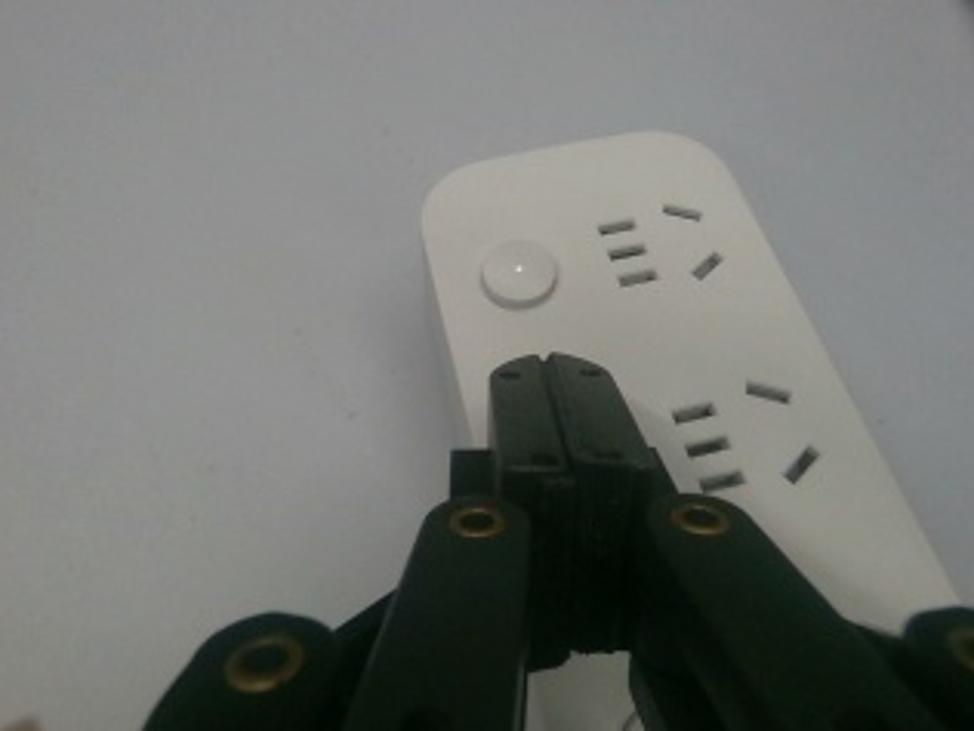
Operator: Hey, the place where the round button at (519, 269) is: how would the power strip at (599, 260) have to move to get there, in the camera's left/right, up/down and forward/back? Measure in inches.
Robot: 0.7 inches left; 0.1 inches down; 0.1 inches back.
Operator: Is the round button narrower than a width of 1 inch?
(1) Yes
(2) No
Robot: (1)
